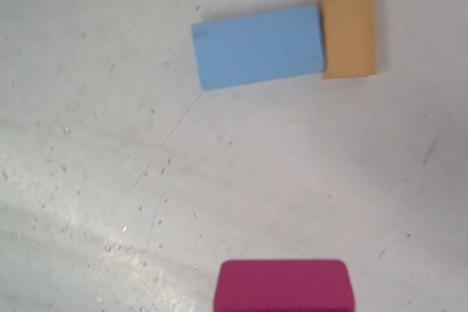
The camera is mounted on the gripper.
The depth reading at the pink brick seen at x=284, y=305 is 7 centimetres.
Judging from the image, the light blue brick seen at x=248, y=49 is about 6 centimetres long.
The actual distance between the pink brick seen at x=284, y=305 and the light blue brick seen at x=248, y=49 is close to 12 centimetres.
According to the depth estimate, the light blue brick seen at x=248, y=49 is 17 centimetres from the camera.
